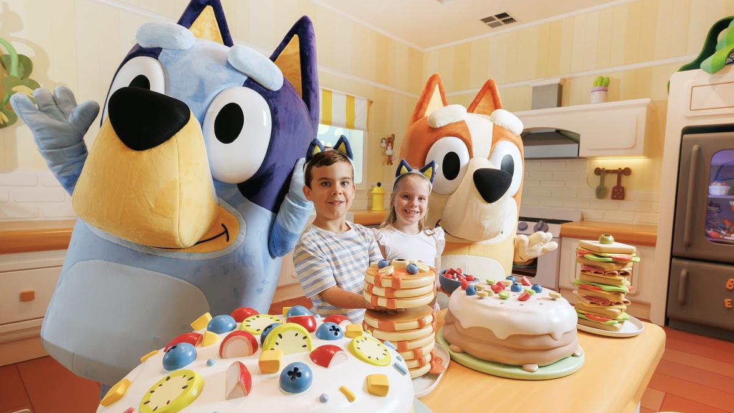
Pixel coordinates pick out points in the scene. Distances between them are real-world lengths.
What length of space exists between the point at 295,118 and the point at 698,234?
8.86 ft

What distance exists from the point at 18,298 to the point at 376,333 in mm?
2016

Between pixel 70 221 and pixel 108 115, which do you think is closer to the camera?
pixel 108 115

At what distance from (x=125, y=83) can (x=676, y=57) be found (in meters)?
3.61

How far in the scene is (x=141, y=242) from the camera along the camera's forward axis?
707 mm

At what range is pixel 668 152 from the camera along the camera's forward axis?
2542mm

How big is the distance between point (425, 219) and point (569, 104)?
9.23 feet

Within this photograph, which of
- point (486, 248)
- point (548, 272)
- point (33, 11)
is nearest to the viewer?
point (486, 248)

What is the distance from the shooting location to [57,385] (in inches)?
68.1

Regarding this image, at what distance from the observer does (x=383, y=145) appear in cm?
397

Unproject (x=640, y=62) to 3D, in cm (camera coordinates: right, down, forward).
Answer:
(215, -113, 307)

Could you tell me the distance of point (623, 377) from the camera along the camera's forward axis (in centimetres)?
69

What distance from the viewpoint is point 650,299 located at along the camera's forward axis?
2659 mm

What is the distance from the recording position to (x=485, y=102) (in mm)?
1520

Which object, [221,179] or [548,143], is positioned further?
[548,143]

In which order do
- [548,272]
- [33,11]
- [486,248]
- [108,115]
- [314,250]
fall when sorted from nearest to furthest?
1. [108,115]
2. [314,250]
3. [486,248]
4. [33,11]
5. [548,272]

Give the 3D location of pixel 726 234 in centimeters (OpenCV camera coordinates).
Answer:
(217, 17, 235)

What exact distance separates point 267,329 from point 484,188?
2.87 ft

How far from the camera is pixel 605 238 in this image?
37.3 inches

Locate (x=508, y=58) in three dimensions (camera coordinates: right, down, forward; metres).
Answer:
(1.36, -1.42, 3.79)

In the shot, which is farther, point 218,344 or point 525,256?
point 525,256

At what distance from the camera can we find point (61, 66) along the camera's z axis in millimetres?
2170

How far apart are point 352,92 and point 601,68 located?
6.98 feet
